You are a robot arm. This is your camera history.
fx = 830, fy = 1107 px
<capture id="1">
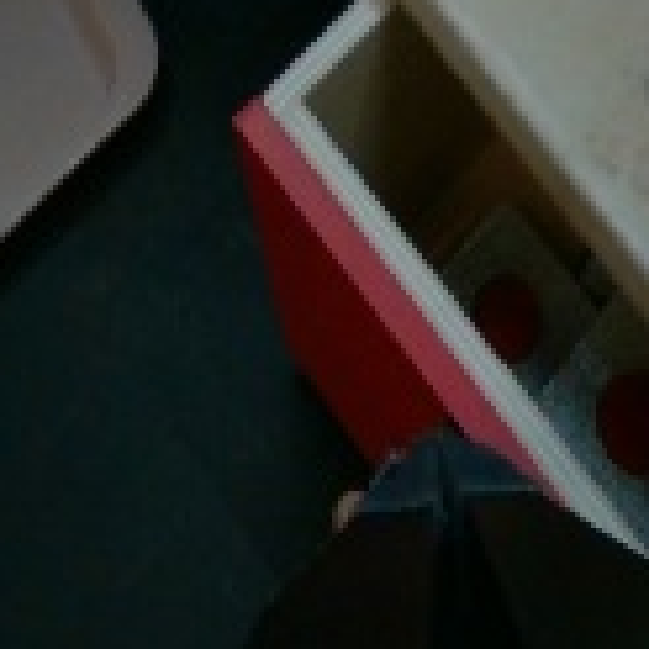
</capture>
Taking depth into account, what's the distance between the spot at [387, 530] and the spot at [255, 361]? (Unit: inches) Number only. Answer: 6.2
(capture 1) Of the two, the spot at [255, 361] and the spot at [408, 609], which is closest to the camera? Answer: spot at [408, 609]
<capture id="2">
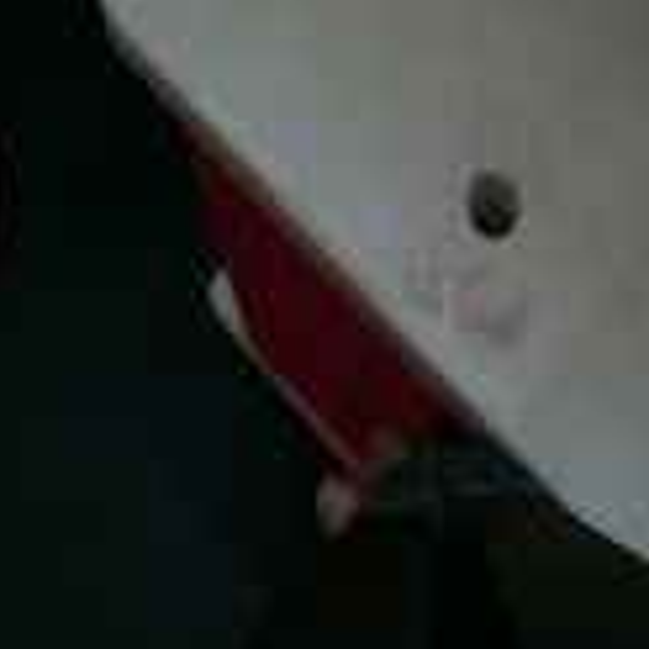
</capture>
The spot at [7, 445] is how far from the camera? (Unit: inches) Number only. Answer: 9.9
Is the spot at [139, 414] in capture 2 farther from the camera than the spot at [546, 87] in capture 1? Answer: Yes
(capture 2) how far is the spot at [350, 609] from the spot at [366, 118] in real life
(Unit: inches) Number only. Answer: 2.9
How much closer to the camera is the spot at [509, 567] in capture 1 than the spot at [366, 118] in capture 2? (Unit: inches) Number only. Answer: 1.9
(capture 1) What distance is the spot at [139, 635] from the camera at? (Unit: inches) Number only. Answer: 9.3
